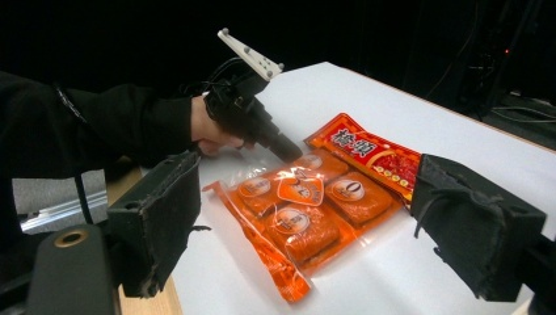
Question: Estimate depth: the point at [88, 155]. Give it in mm. Use a full sentence.
Answer: The point at [88, 155] sits 364mm from the camera.

Question: the camera and the point at [379, 55] less than 1000mm apart?
Answer: Nope.

Question: The point at [88, 155] from the point at [22, 217], distance? Give it in mm. Use a full sentence.
Answer: The point at [88, 155] and the point at [22, 217] are 1229mm apart.

Question: Please give distance of the point at [252, 91] from the point at [379, 55]. Give it in mm. Use a full sentence.
Answer: The distance separating the point at [252, 91] and the point at [379, 55] is roughly 1460mm.

